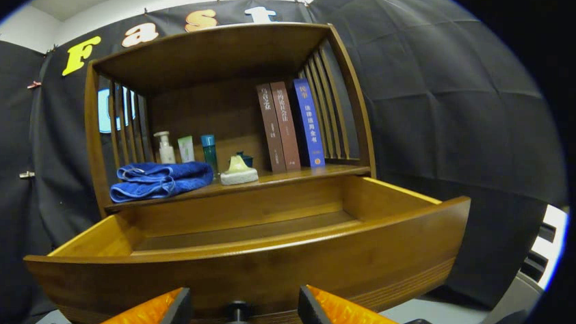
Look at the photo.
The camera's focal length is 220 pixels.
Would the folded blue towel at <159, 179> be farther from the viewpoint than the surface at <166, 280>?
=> Yes.
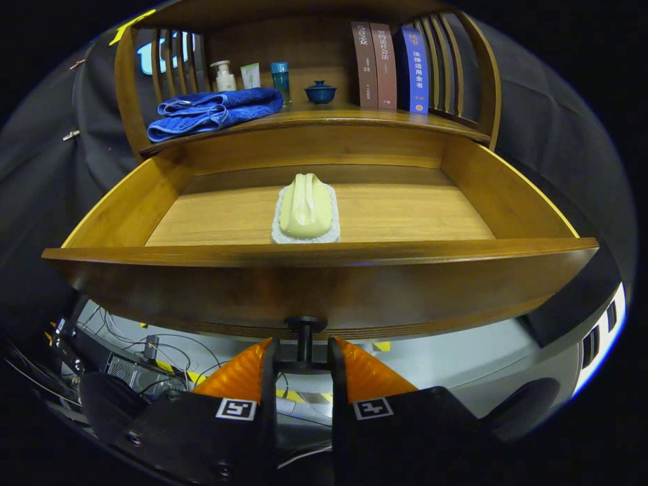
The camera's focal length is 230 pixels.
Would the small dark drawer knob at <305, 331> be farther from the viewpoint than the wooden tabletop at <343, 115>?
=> No.
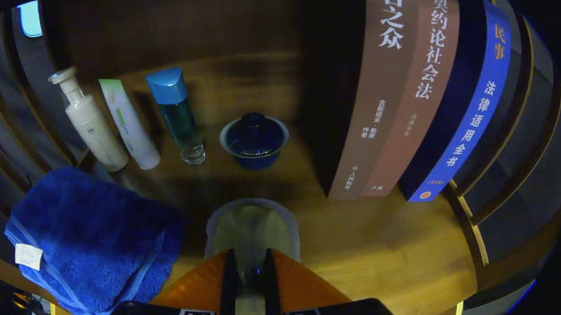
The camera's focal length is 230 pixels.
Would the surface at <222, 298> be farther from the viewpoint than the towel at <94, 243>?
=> No.
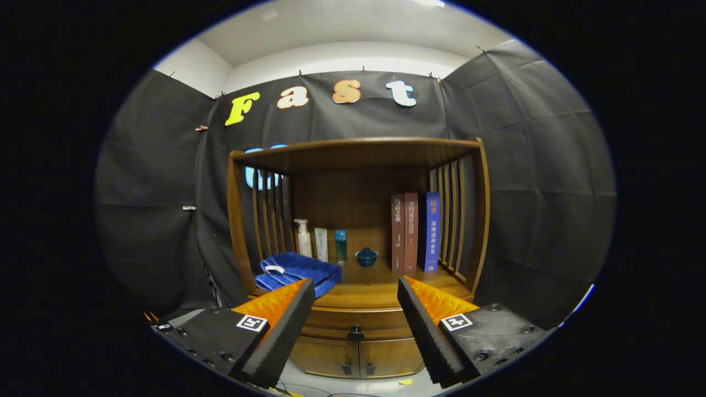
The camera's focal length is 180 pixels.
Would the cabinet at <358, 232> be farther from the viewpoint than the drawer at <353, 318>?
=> Yes.
